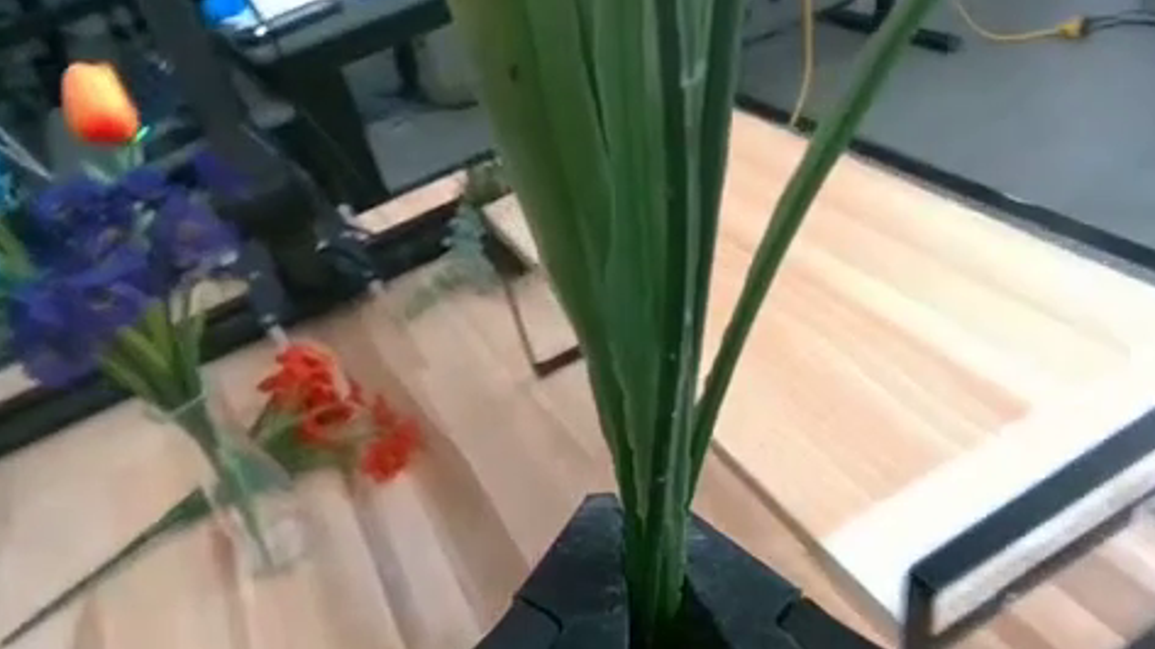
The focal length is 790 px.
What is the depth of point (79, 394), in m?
0.756
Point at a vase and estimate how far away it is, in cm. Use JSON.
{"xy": [245, 479], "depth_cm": 50.6}
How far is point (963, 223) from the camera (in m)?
0.400
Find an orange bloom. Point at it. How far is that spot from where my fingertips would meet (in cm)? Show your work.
Where the fingertips would meet: pixel (649, 524), depth ≈ 10.9 cm
Orange bloom: pixel (98, 106), depth ≈ 43.9 cm
Ahead = object depth - fingertip depth = 43.9 - 10.9 = 33.0 cm
Right of the fingertips ≈ -27.6 cm
Down from the fingertips ≈ -17.8 cm
Total distance = √(ahead² + right² + down²) = √(33.0² + (-27.6)² + (-17.8)²) = 46.6 cm
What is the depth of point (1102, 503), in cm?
23.7
